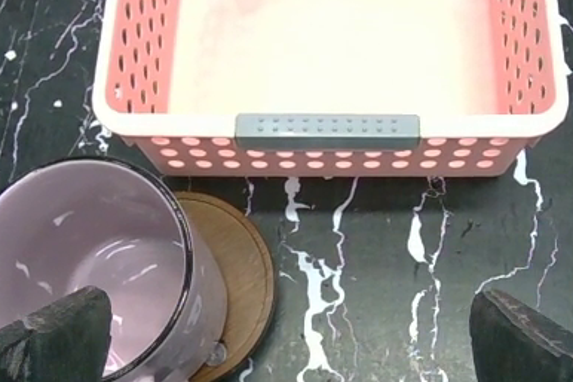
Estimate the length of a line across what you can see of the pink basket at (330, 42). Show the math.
Real size: about 20.8 cm
Opposite edges: (104, 20), (557, 20)
Size in pixels = 557 - 104 = 453 px
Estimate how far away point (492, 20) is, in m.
0.383
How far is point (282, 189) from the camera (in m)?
0.361
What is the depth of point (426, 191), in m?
0.357
